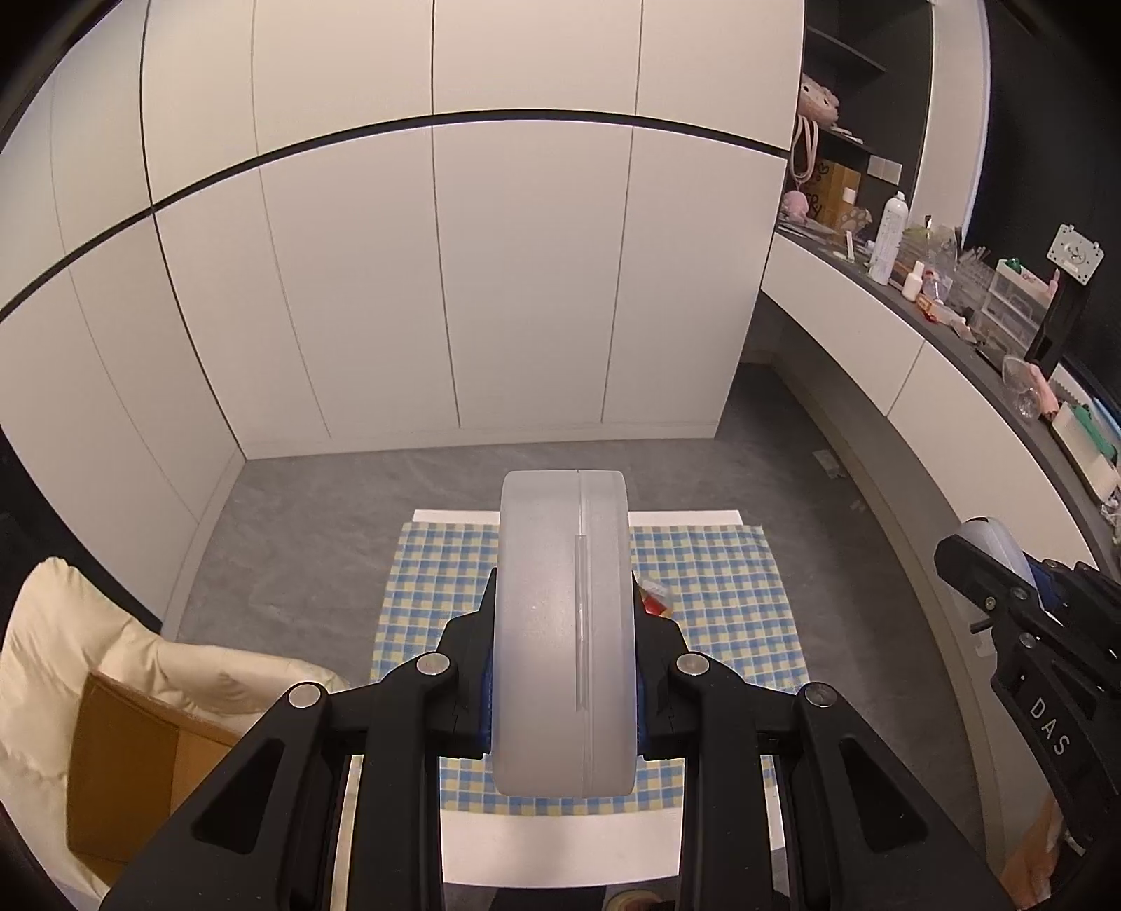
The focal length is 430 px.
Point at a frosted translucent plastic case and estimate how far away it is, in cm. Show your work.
Pixel: (564, 631)
Endpoints: (494, 633), (635, 635)
Span in the image = √((635 - 494)² + (635 - 633)²) = 141 px
Real span ≈ 2.7 cm
Distance from the camera = focal length × real span / span in the image = 430 × 2.7 / 141 = 8.2 cm
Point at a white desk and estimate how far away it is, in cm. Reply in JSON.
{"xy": [560, 841], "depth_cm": 35.3}
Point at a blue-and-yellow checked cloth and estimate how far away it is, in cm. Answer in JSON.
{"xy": [714, 617], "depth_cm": 56.0}
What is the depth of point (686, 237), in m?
0.984
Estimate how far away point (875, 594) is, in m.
1.059
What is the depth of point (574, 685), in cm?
7.5
